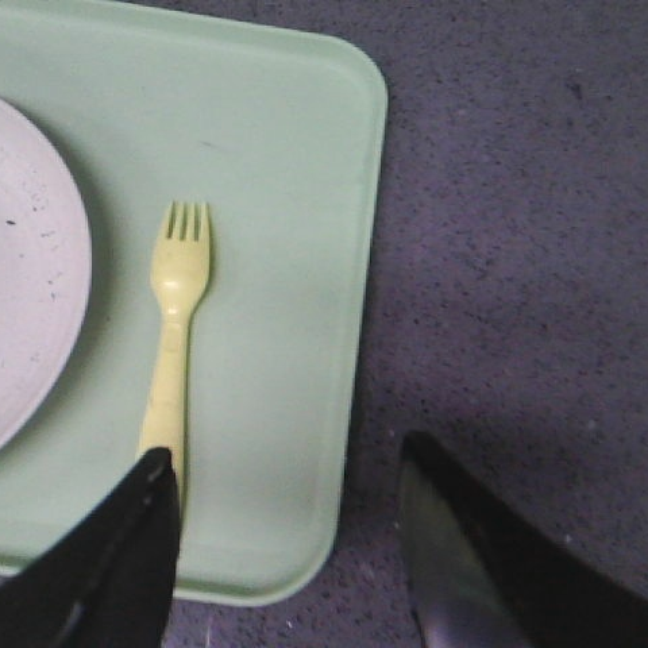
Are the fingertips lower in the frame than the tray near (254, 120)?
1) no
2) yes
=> 2
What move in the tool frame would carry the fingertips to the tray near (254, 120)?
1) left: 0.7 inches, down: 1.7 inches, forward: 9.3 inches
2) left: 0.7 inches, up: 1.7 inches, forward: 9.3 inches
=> 2
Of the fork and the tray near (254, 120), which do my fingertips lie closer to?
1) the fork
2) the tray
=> 1
